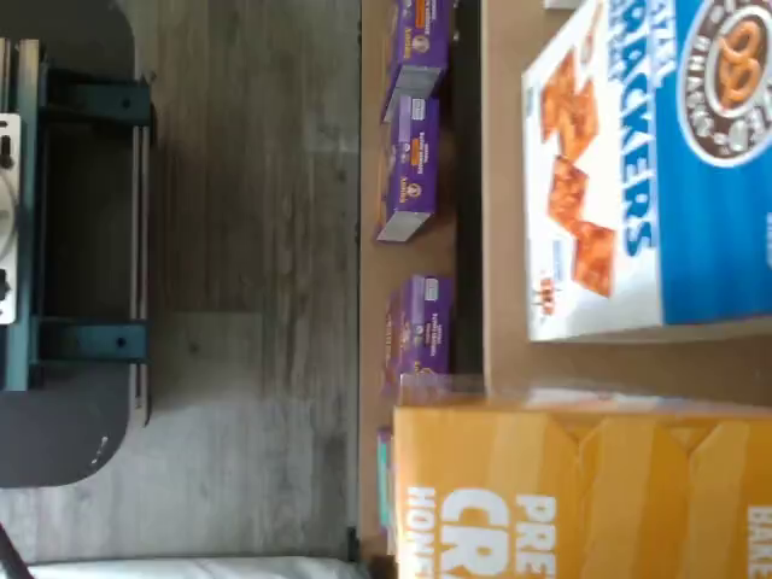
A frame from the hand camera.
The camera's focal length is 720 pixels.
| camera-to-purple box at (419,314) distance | 814 mm |
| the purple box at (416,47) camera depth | 852 mm |
